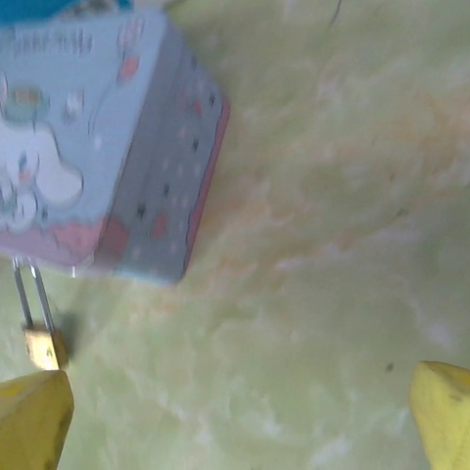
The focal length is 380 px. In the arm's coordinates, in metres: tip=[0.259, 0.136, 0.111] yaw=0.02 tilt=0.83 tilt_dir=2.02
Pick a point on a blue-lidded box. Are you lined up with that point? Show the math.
Blue-lidded box: at (68, 152)
Spot straight below the gripper: (328, 369)
Gap right in the image ≈ -0.096 m
Gap up in the image ≈ 0.100 m
Image right, in the arm's axes = (cos(yaw), sin(yaw)) = (cos(0.02), sin(0.02)) = (1.000, 0.020)
Image up, in the arm's axes = (-sin(yaw), cos(yaw)) = (-0.020, 1.000)
Move = gap right · image right + gap up · image up = -0.096 · (1.000, 0.020) + 0.100 · (-0.020, 1.000) = (-0.098, 0.098) m
Target = tip + move = (0.259, 0.136) + (-0.098, 0.098) = (0.161, 0.234) m
Length of the move = √((-0.098)² + 0.098²) = 0.139 m
Lined up (within 0.02 m)? 0.139 ≥ 0.02, so no
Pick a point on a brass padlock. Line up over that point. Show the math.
Brass padlock: at (46, 350)
Spot straight below the gripper: (328, 369)
Gap right in the image ≈ -0.166 m
Gap up in the image ≈ 0.012 m
Image right, in the arm's axes = (cos(yaw), sin(yaw)) = (cos(0.02), sin(0.02)) = (1.000, 0.020)
Image up, in the arm's axes = (-sin(yaw), cos(yaw)) = (-0.020, 1.000)
Move = gap right · image right + gap up · image up = -0.166 · (1.000, 0.020) + 0.012 · (-0.020, 1.000) = (-0.166, 0.009) m
Target = tip + move = (0.259, 0.136) + (-0.166, 0.009) = (0.093, 0.145) m
Length of the move = √((-0.166)² + 0.009²) = 0.166 m
Lined up before the move (within 0.02 m)? 0.166 ≥ 0.02, so no
